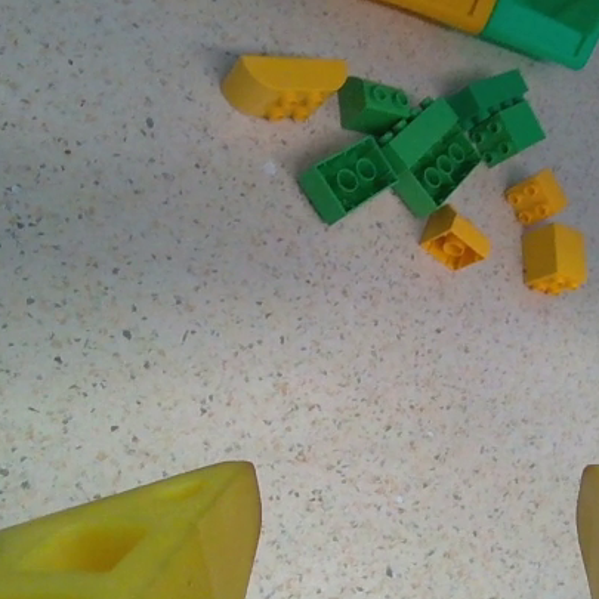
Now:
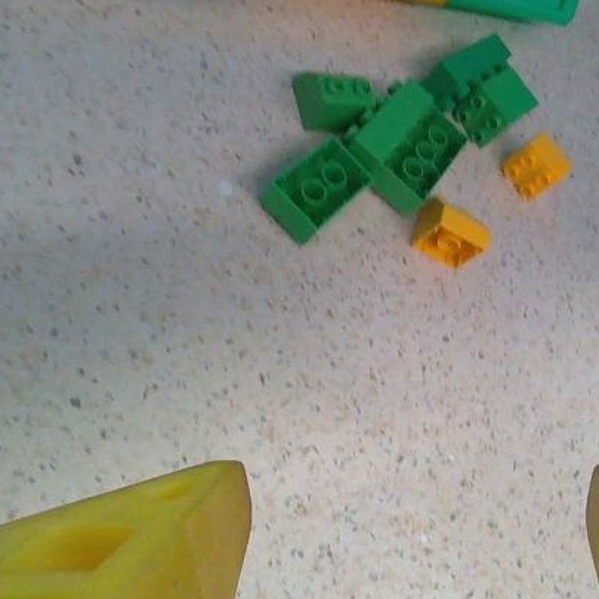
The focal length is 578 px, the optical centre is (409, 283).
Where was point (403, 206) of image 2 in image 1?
[417, 209]
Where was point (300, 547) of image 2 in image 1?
[297, 489]
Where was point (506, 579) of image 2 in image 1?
[462, 544]
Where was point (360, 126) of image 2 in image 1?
[394, 133]
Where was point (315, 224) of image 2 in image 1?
[345, 211]
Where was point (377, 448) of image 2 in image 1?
[370, 415]
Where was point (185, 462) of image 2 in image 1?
[210, 401]
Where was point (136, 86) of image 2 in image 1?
[205, 65]
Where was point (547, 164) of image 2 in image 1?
[547, 197]
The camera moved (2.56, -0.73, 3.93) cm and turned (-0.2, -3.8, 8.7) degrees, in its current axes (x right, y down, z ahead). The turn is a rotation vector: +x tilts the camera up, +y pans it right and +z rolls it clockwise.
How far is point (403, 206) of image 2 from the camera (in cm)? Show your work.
Match in image 1: (417, 209)
Lens distortion: small
Without the rotation = (417, 209) rotated by (0.2, 3.8, -8.7) degrees = (444, 203)
Disparity in x = 444 - 403 = 41 px
Pixels from centre = 444 - 409 = 35 px
Depth = (focal length * move right - pixels from centre * move ahead) / disparity = (578 * 2.56 - 35 * 3.93) / 41 = (1479.68 - 137.55) / 41 = 1342.13 / 41 = 32.7 cm
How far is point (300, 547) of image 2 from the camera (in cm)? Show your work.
Match in image 1: (297, 489)
Lens distortion: small
Without the rotation = (297, 489) rotated by (0.2, 3.8, -8.7) degrees = (368, 496)
Disparity in x = 368 - 300 = 68 px
Pixels from centre = 368 - 409 = -41 px
Depth = (focal length * move right - pixels from centre * move ahead) / disparity = (578 * 2.56 - (-41) * 3.93) / 68 = (1479.68 - (-161.13)) / 68 = 1640.81 / 68 = 24.1 cm
